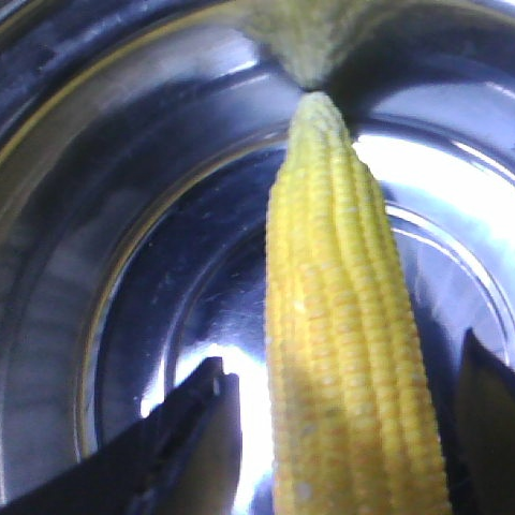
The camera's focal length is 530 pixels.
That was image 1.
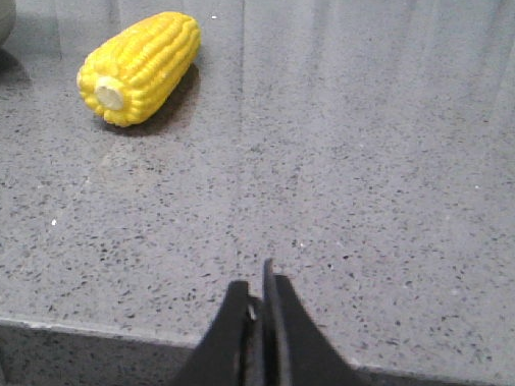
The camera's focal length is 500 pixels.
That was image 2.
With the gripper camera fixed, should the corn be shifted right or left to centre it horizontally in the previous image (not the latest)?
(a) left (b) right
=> (a) left
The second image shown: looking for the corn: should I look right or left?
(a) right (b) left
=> (b) left
